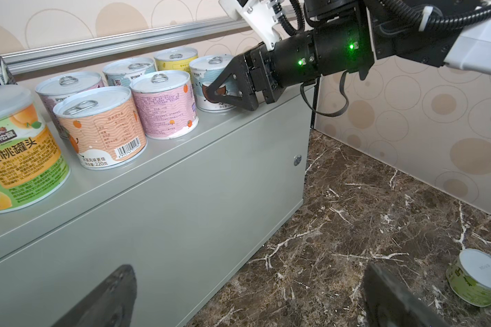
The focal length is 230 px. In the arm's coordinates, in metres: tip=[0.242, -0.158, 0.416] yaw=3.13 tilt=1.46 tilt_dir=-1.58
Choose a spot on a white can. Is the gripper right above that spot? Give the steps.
White can: pixel (60, 86)
Going straight down, the gripper lands: below the picture
Error right in the picture ~ -0.239 m
Error up in the picture ~ 0.240 m
Picture right, in the arm's axes = (cos(yaw), sin(yaw)) = (cos(3.13), sin(3.13)) = (-1.000, 0.012)
Picture up, in the arm's axes = (-sin(yaw), cos(yaw)) = (-0.012, -1.000)
Move = error right * picture right + error up * picture up = -0.239 * (-1.000, 0.012) + 0.240 * (-0.012, -1.000) = (0.236, -0.243) m
New position = tip + move = (0.242, -0.158) + (0.236, -0.243) = (0.478, -0.401) m
Distance to move = sqrt(0.236**2 + (-0.243)**2) = 0.339 m
Lined up (within 0.02 m)? 0.339 >= 0.02, so no
